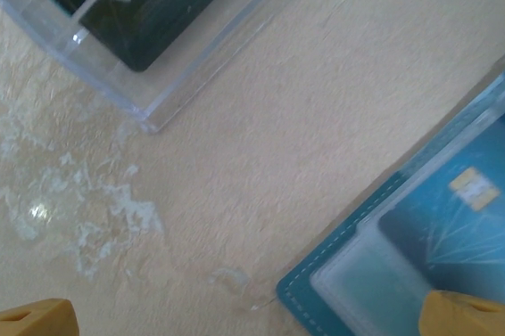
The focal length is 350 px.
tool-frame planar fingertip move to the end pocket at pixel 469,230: right 66 millimeters and up 15 millimeters
